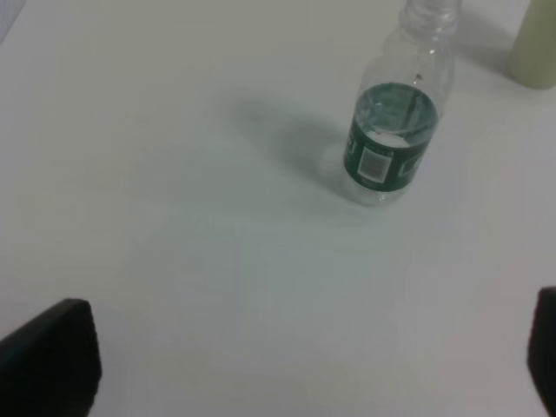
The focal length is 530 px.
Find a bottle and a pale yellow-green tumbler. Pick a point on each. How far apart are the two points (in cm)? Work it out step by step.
Bottle: pixel (406, 86), depth: about 33.0 cm
Pale yellow-green tumbler: pixel (533, 54), depth: about 47.6 cm
Difference across the image: about 16.1 cm
Depth difference = 47.6 - 33.0 = 14.6 cm
Distance = sqrt(difference across the image^2 + depth difference^2) = sqrt(16.1^2 + 14.6^2) = 21.7 cm
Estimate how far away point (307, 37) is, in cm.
54.4
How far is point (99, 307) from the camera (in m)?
0.348
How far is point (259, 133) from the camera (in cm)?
45.7
